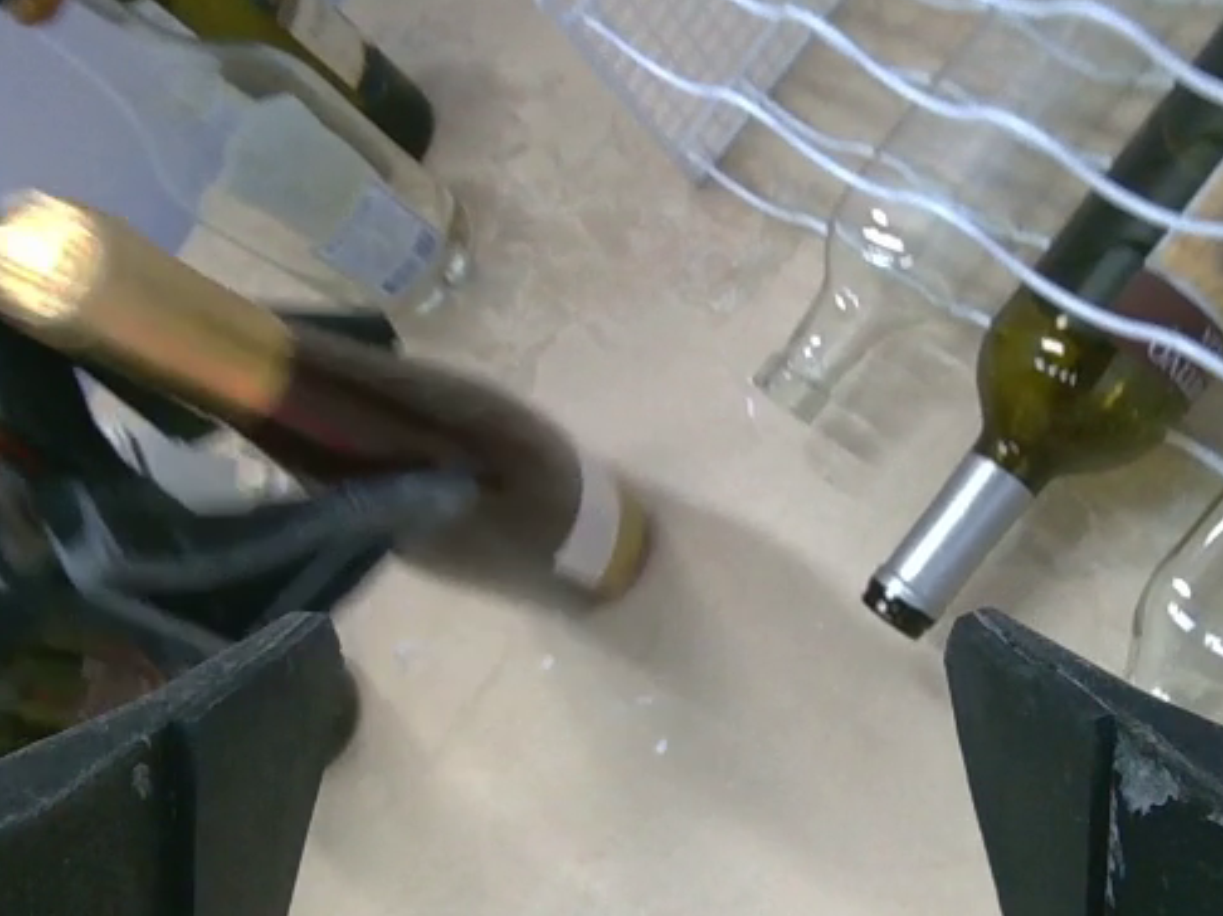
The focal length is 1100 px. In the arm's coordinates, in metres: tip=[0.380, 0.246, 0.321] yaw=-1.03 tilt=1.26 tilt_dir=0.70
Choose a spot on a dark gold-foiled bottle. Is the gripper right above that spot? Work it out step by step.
Dark gold-foiled bottle: at (396, 436)
Spot straight below the gripper: (1008, 791)
Gap right in the picture: about -0.123 m
Gap up in the picture: about 0.085 m
Picture right, in the arm's axes = (cos(yaw), sin(yaw)) = (cos(-1.03), sin(-1.03)) = (0.515, -0.857)
Picture up, in the arm's axes = (-sin(yaw), cos(yaw)) = (0.857, 0.515)
Move = gap right * picture right + gap up * picture up = -0.123 * (0.515, -0.857) + 0.085 * (0.857, 0.515) = (0.010, 0.149) m
Goal = tip + move = (0.380, 0.246) + (0.010, 0.149) = (0.390, 0.395) m
Length of the move = sqrt(0.010^2 + 0.149^2) = 0.149 m
Lined up (within 0.02 m)? 0.149 >= 0.02, so no
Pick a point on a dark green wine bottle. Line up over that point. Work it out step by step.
Dark green wine bottle: at (1176, 273)
Spot straight below the gripper: (1008, 791)
Gap right in the picture: about 0.083 m
Gap up in the picture: about 0.156 m
Picture right, in the arm's axes = (cos(yaw), sin(yaw)) = (cos(-1.03), sin(-1.03)) = (0.515, -0.857)
Picture up, in the arm's axes = (-sin(yaw), cos(yaw)) = (0.857, 0.515)
Move = gap right * picture right + gap up * picture up = 0.083 * (0.515, -0.857) + 0.156 * (0.857, 0.515) = (0.176, 0.009) m
Goal = tip + move = (0.380, 0.246) + (0.176, 0.009) = (0.556, 0.255) m
Length of the move = sqrt(0.176^2 + 0.009^2) = 0.176 m
Lined up before the move (within 0.02 m)? 0.176 >= 0.02, so no
